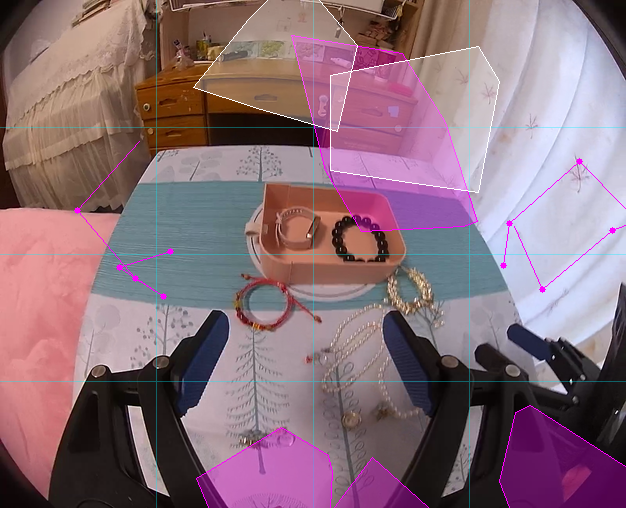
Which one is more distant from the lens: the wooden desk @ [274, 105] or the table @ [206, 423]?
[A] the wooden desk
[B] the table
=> A
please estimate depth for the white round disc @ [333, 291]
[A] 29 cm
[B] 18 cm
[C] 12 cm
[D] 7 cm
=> A
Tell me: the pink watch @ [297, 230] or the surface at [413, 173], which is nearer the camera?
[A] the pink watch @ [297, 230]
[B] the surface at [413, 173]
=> A
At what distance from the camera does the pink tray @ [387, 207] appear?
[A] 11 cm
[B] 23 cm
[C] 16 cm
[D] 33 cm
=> D
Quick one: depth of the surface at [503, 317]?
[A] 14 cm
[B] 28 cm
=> B
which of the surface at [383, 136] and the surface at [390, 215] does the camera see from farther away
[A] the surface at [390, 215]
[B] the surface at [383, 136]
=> B
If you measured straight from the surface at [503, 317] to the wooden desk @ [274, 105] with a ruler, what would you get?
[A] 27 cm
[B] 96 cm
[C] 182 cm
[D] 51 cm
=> B
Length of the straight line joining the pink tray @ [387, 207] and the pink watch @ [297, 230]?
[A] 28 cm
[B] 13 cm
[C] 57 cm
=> B
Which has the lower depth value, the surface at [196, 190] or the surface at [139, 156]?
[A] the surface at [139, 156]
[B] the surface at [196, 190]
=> B
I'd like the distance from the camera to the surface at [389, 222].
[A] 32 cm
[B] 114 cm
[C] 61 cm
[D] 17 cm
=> A
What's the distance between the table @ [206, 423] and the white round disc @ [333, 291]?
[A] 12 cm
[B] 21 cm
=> B
